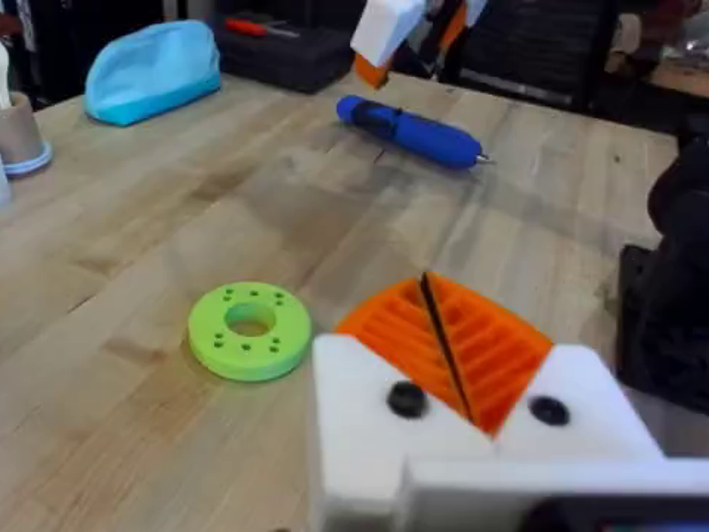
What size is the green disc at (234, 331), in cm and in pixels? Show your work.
True size: about 8.4 cm
Edges: (189, 331), (309, 331)
Size in the image = 309 - 189 = 120 px
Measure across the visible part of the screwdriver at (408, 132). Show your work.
True size: about 20.9 cm
Edges: (337, 109), (490, 160)
Size in the image = sqrt((490 - 337)^2 + (160 - 109)^2) = 161 px
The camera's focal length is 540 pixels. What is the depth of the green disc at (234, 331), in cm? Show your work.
Distance from the camera = focal length * true size / size in the image = 540 * 8.4 / 120 = 37.8 cm
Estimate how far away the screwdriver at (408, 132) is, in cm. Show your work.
Distance from the camera = focal length * true size / size in the image = 540 * 20.9 / 161 = 70.1 cm
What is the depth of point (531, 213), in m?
0.58
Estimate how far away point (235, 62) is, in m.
0.84
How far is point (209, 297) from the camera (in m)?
0.40
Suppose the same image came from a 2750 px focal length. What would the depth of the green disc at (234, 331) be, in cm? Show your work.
Distance from the camera = focal length * true size / size in the image = 2750 * 8.4 / 120 = 192.5 cm
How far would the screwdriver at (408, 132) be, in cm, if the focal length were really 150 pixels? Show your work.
Distance from the camera = focal length * true size / size in the image = 150 * 20.9 / 161 = 19.5 cm
